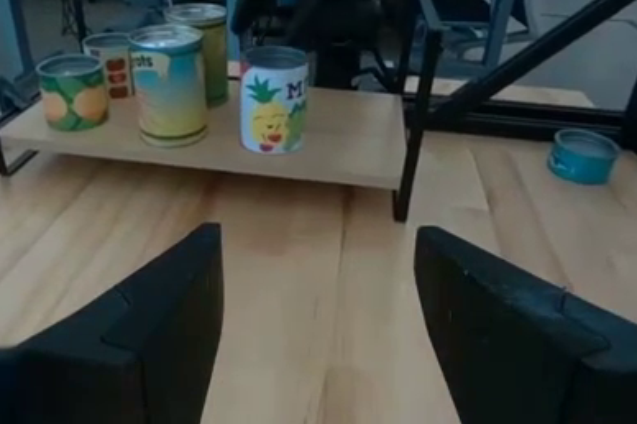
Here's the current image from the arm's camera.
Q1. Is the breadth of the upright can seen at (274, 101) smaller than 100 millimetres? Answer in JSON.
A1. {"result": true}

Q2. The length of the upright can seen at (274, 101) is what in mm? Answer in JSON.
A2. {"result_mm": 98}

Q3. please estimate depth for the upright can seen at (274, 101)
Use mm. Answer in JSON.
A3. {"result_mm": 471}

